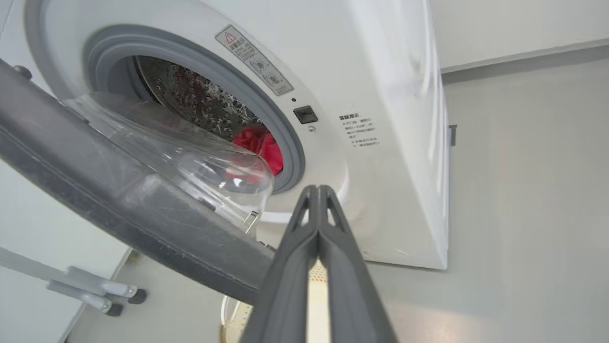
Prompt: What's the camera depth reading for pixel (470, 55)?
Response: about 70.4 cm

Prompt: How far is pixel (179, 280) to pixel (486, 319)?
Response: about 85.6 cm

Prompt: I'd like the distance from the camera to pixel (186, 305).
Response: about 75.2 cm

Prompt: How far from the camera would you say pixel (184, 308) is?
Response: about 74.7 cm

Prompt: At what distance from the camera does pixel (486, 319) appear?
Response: about 41.8 cm

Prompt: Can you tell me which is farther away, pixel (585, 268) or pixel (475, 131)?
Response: pixel (475, 131)

